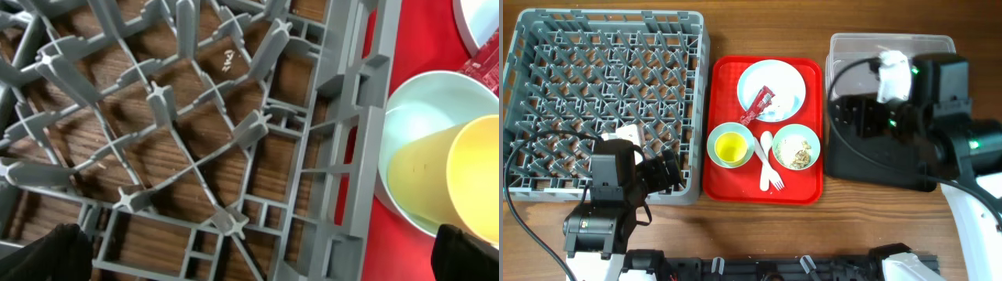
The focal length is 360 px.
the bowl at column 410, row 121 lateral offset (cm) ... right: 12.2
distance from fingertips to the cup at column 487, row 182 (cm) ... 20.6
